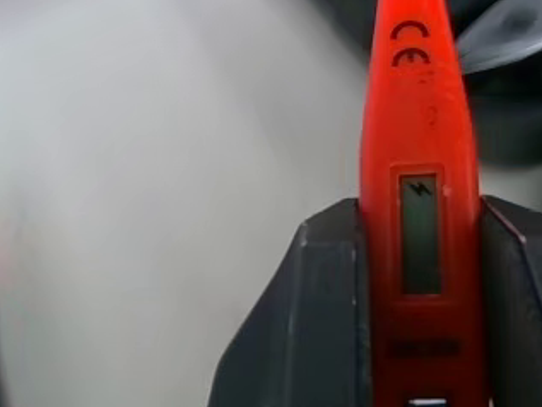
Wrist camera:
### Can you tell how far the orange tester screwdriver at (x=419, y=204) is from the camera?
0.085 m.

### Range to point (x=313, y=277)?
0.074 m.

### Could you estimate how far point (x=428, y=392) is from the camera?
0.082 m.

### Find the distance between point (x=438, y=199) and the camera.
0.085 m.

### What's the z-distance of point (x=77, y=313) from the camera?
0.162 m.

